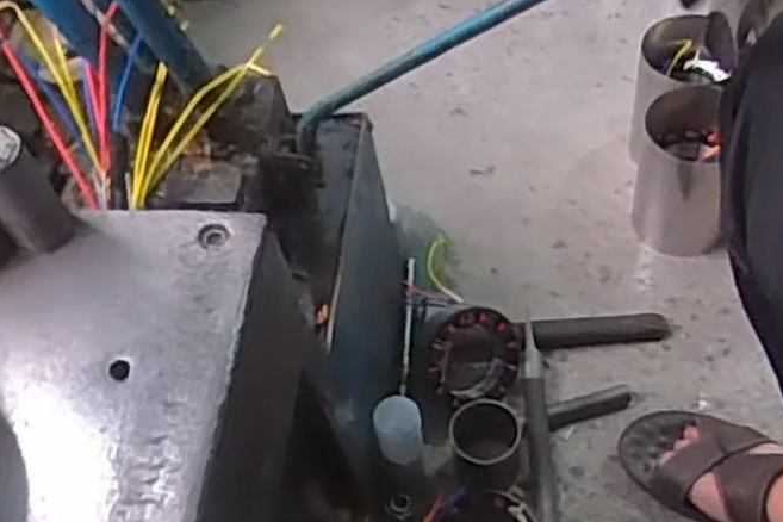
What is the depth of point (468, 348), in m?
0.926
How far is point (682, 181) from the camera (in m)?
0.994
